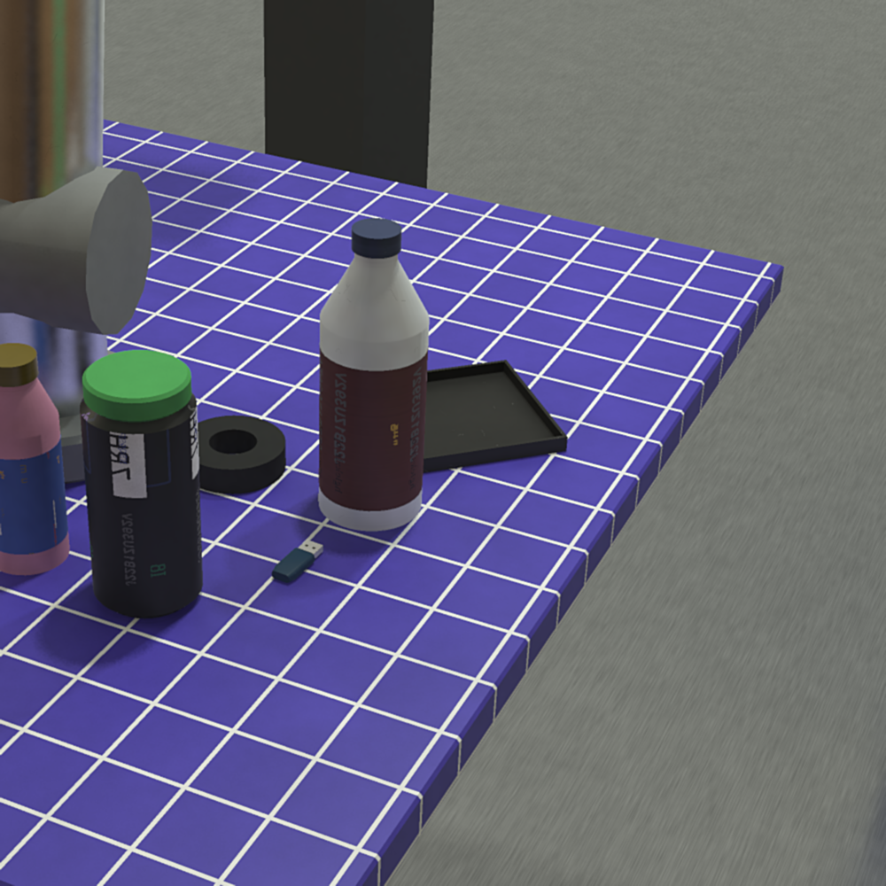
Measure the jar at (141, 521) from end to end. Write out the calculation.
True span ≈ 15.6 cm
Edge pixels: (136, 350), (145, 617)
Span in the image = sqrt((145 - 136)^2 + (617 - 350)^2) = 267 px
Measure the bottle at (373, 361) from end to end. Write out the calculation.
True span ≈ 20.0 cm
Edge pixels: (370, 530), (376, 218)
Span in the image = sqrt((376 - 370)^2 + (530 - 218)^2) = 312 px
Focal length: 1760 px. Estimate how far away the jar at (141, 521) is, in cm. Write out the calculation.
Distance = focal length * true span / span in the image = 1760 * 15.6 / 267 = 102.8 cm
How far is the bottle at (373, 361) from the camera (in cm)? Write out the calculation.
Distance = focal length * true span / span in the image = 1760 * 20.0 / 312 = 112.8 cm
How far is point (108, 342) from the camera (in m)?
1.322
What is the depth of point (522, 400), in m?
1.266
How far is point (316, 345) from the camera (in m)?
1.331
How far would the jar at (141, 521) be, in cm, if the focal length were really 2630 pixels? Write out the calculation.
Distance = focal length * true span / span in the image = 2630 * 15.6 / 267 = 153.7 cm
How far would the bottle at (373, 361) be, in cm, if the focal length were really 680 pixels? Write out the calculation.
Distance = focal length * true span / span in the image = 680 * 20.0 / 312 = 43.6 cm
